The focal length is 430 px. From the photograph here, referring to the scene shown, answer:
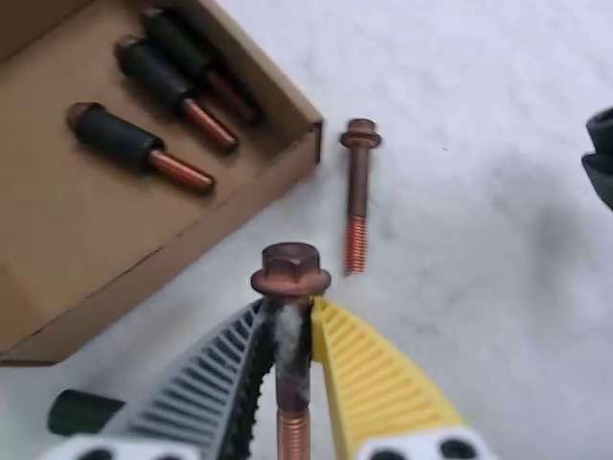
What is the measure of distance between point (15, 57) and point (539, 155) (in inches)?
10.89

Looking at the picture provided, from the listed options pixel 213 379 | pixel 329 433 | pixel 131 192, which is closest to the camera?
pixel 213 379

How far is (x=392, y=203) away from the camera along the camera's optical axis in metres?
0.22

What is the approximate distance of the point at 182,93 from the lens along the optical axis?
0.22 m

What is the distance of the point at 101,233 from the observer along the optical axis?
21.7 centimetres

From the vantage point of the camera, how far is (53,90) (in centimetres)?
23.8

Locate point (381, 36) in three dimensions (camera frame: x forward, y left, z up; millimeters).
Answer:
(245, -42, 109)

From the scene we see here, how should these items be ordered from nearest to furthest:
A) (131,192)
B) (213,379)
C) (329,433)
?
(213,379)
(329,433)
(131,192)

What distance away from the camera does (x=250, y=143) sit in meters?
0.23

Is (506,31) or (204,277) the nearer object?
(204,277)

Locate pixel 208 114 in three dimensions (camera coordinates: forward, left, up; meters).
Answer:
(0.218, 0.050, 0.058)

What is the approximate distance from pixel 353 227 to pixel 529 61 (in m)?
0.14

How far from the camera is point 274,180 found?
0.19 meters

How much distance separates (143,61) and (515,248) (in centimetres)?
20.7

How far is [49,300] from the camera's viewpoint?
0.682ft

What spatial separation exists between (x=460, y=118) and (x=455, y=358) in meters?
0.12

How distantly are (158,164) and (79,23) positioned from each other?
0.10 m

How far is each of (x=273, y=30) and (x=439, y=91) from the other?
101mm

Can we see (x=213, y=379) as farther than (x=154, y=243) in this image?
No

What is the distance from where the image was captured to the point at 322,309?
121mm

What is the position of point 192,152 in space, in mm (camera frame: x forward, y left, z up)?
(226, 61, 40)

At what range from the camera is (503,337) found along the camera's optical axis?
199 millimetres
